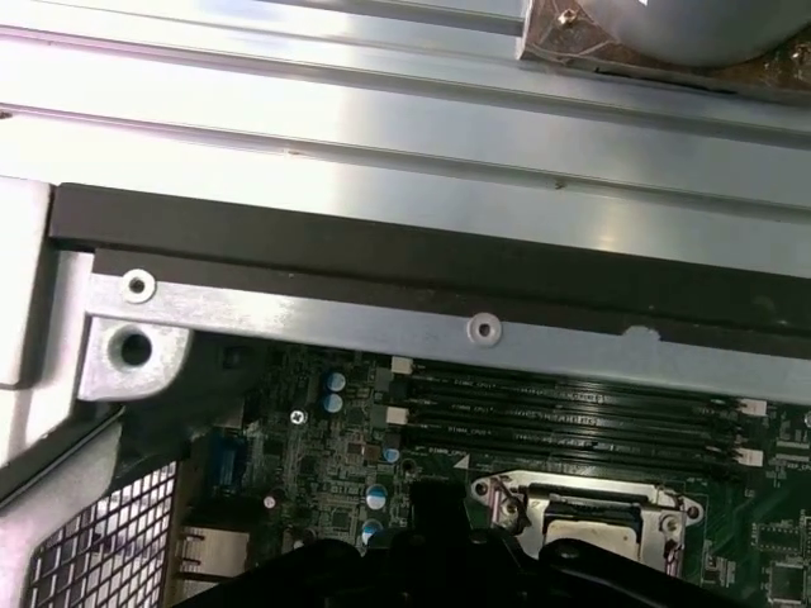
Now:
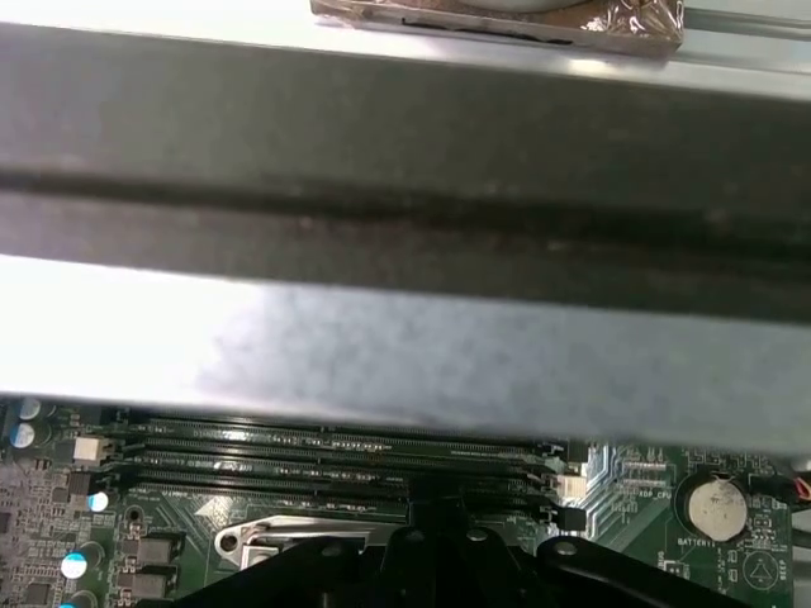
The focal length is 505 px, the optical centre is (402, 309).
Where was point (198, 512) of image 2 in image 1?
[456, 465]
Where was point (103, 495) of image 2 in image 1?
[395, 451]
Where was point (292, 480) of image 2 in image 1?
[527, 444]
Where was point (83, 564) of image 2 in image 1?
[382, 499]
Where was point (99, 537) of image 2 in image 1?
[383, 481]
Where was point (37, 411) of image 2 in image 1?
[343, 384]
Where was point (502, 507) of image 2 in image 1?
[685, 470]
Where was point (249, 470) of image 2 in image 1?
[493, 435]
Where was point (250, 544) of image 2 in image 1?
[497, 490]
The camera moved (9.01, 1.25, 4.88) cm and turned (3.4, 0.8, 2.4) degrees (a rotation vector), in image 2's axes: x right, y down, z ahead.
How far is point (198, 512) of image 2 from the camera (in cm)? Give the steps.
Match in image 1: (456, 465)
Lens distortion: small
With the camera's turn undone = (456, 465) rotated by (-3.4, -0.8, -2.4) degrees = (457, 496)
Disparity in x = 457 - 198 = 259 px
Pixels from centre = 457 - 402 = 55 px
Depth = (focal length * move right - pixels from centre * move ahead) / disparity = (505 * 9.01 - 55 * 4.88) / 259 = (4550.05 - 268.4) / 259 = 4281.65 / 259 = 16.5 cm
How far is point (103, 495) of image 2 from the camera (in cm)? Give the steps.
Match in image 1: (395, 451)
Lens distortion: small
With the camera's turn undone = (395, 451) rotated by (-3.4, -0.8, -2.4) degrees = (394, 484)
Disparity in x = 394 - 103 = 291 px
Pixels from centre = 394 - 402 = -8 px
Depth = (focal length * move right - pixels from centre * move ahead) / disparity = (505 * 9.01 - (-8) * 4.88) / 291 = (4550.05 - (-39.04)) / 291 = 4589.09 / 291 = 15.8 cm
